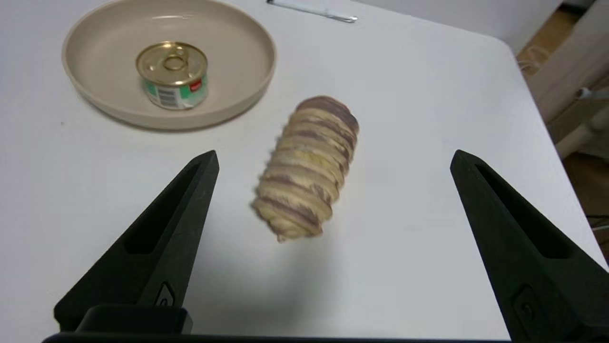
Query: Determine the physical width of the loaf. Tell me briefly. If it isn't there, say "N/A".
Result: I'd estimate 6.7 cm.
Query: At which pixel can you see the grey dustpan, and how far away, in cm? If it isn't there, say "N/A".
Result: N/A
